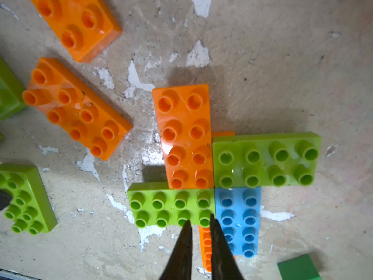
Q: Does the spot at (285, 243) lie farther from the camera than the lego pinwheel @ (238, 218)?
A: yes
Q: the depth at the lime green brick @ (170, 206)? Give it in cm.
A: It's 11.8cm away.
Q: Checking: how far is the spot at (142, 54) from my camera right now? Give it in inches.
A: It's 4.0in away.
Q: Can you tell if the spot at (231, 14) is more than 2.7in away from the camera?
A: yes
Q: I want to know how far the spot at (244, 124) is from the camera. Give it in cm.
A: Maybe 10.8cm.
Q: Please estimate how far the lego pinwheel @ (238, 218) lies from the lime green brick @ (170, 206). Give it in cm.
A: Best guess: 5.1cm.
